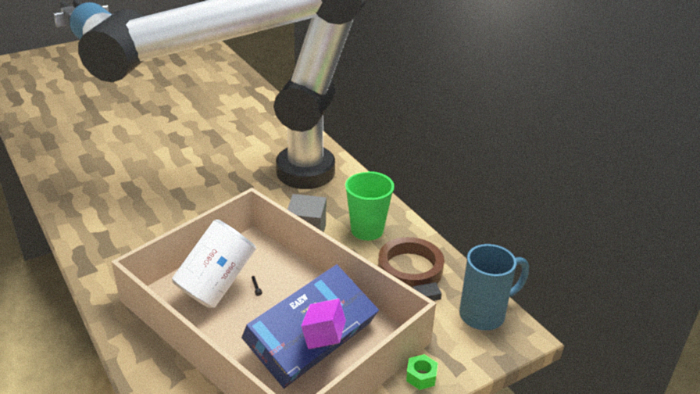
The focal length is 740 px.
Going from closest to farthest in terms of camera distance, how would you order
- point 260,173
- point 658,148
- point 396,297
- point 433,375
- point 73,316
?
point 433,375, point 396,297, point 658,148, point 260,173, point 73,316

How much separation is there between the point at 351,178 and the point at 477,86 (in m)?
0.452

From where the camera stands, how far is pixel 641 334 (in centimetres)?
132.2

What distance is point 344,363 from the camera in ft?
3.264

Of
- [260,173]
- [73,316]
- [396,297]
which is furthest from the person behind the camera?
[73,316]

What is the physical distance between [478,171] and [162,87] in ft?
2.367

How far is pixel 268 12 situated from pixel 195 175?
37.5 centimetres

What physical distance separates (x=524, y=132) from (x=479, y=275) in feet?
1.689

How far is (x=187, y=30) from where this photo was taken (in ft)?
3.654

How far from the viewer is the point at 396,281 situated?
102.4 cm

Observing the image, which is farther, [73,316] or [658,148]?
[73,316]

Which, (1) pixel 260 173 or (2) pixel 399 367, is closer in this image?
(2) pixel 399 367

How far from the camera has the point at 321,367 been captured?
0.989m

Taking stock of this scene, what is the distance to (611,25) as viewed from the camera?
3.879ft

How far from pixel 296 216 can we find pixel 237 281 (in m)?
0.132

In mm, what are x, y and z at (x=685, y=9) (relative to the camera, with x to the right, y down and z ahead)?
(484, -270, 1062)

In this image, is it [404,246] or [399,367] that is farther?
[404,246]

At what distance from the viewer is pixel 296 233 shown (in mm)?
1152

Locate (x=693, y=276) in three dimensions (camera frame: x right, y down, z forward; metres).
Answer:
(0.553, 0.128, 1.187)

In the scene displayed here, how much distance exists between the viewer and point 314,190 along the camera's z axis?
4.361ft

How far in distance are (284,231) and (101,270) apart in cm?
28.8

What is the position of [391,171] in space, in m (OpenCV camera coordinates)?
(0.107, -0.066, 1.923)

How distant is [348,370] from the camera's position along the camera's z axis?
0.892m
